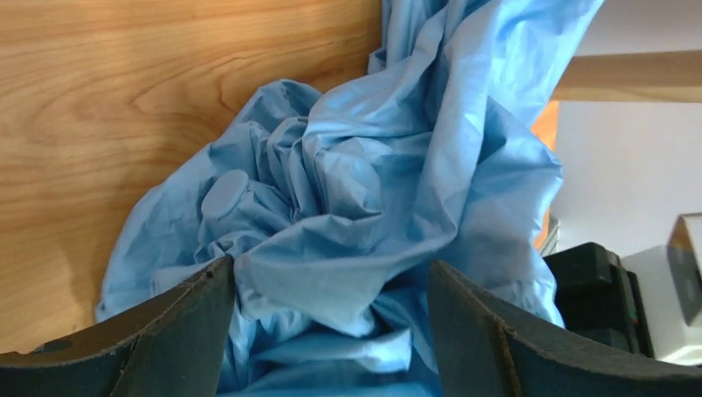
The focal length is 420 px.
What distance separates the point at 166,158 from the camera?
17.5cm

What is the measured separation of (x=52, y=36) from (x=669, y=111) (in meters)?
0.747

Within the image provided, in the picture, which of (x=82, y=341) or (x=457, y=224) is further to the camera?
(x=457, y=224)

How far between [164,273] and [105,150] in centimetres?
5.2

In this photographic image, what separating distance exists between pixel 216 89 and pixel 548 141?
584 mm

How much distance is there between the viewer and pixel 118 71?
15.6 cm

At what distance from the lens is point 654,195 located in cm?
68.6

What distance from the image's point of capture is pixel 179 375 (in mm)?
92

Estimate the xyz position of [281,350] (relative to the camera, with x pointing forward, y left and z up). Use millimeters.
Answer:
(155, 26, -57)

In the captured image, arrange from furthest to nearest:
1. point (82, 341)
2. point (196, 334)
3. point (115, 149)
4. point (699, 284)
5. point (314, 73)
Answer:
point (314, 73), point (699, 284), point (115, 149), point (196, 334), point (82, 341)

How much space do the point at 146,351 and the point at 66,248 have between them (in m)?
0.100

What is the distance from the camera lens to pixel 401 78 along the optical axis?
0.637ft

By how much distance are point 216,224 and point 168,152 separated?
0.039 m

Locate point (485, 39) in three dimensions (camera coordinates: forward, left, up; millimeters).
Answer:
(187, -58, 68)

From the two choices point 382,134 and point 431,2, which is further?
point 431,2

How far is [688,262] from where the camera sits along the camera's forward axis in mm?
191

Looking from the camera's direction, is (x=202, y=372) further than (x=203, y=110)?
No

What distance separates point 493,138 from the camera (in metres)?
0.180

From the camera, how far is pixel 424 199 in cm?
16.0

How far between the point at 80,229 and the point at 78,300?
0.027m

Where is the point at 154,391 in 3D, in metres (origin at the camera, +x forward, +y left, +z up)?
(0.078, 0.038, -0.037)

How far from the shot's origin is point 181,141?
18.0 centimetres

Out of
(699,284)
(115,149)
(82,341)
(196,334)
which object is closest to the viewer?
(82,341)
